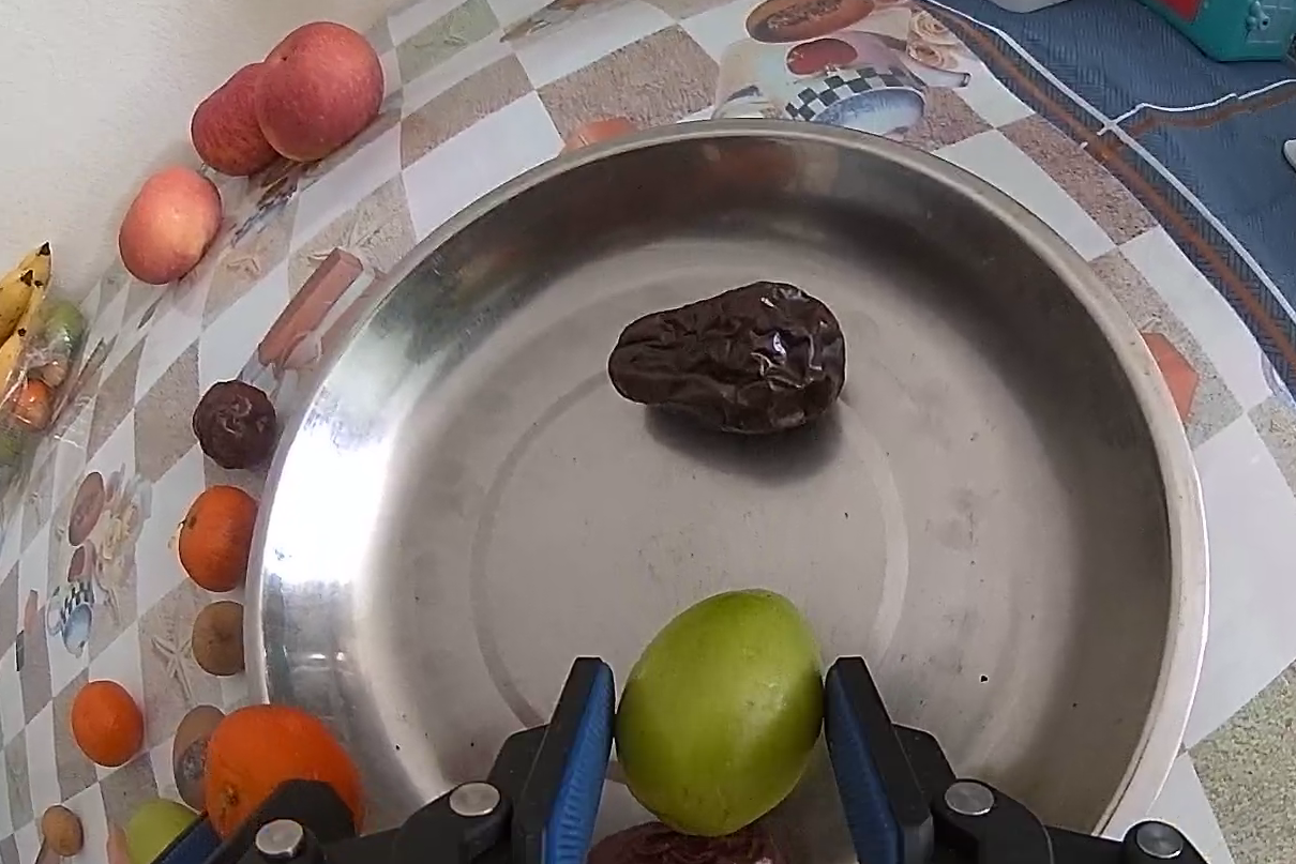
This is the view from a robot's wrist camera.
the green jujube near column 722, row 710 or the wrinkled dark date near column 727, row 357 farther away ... wrinkled dark date
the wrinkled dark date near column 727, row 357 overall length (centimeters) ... 5
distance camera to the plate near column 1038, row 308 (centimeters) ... 13
